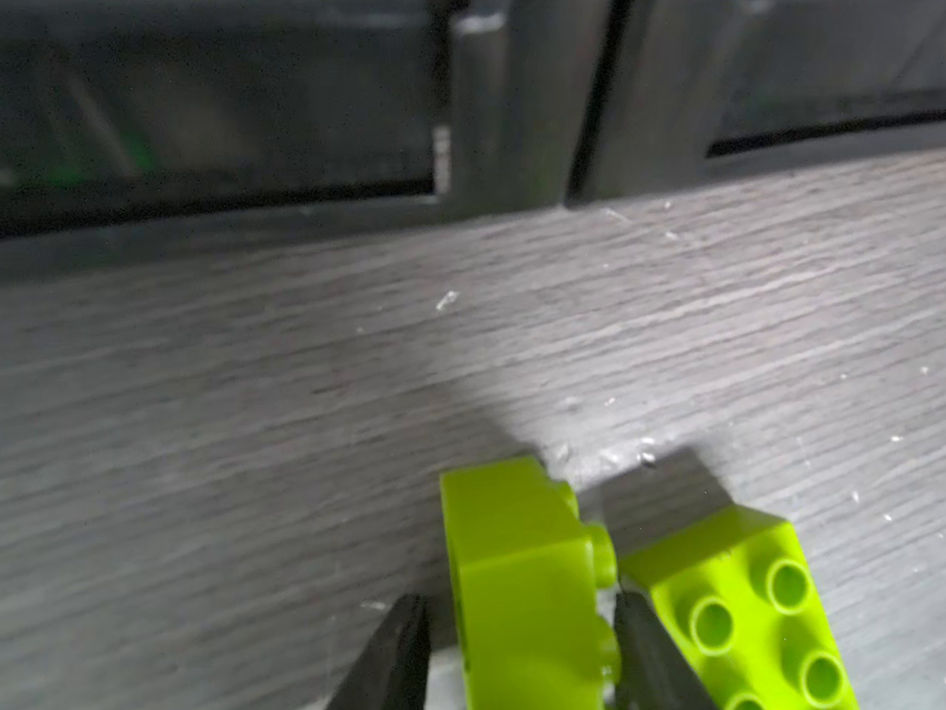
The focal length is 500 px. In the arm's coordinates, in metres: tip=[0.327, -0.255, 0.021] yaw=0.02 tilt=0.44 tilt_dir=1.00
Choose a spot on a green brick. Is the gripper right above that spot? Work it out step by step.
Green brick: at (526, 649)
Spot straight below the gripper: (510, 631)
Error right in the image ≈ -0.004 m
Error up in the image ≈ 0.012 m (as if seen from straight overhead; perspective puts the point's pixel below the landing spot)
Image right, in the arm's axes = (cos(yaw), sin(yaw)) = (cos(0.02), sin(0.02)) = (1.000, 0.020)
Image up, in the arm's axes = (-sin(yaw), cos(yaw)) = (-0.020, 1.000)
Move = error right × image right + error up × image up = -0.004 × (1.000, 0.020) + 0.012 × (-0.020, 1.000) = (-0.004, 0.012) m
Target = tip + move = (0.327, -0.255) + (-0.004, 0.012) = (0.323, -0.243) m
Length of the move = √((-0.004)² + 0.012²) = 0.013 m
Lined up (within 0.02 m)? 0.013 < 0.02, so yes
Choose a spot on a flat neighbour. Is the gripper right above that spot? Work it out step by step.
Flat neighbour: at (764, 640)
Spot straight below the gripper: (510, 631)
Error right in the image ≈ 0.044 m
Error up in the image ≈ 0.000 m
Image right, in the arm's axes = (cos(yaw), sin(yaw)) = (cos(0.02), sin(0.02)) = (1.000, 0.020)
Image up, in the arm's axes = (-sin(yaw), cos(yaw)) = (-0.020, 1.000)
Move = error right × image right + error up × image up = 0.044 × (1.000, 0.020) + 0.000 × (-0.020, 1.000) = (0.044, 0.001) m
Target = tip + move = (0.327, -0.255) + (0.044, 0.001) = (0.371, -0.254) m
Length of the move = √(0.044² + 0.001²) = 0.044 m
Lined up (within 0.02 m)? 0.044 ≥ 0.02, so no
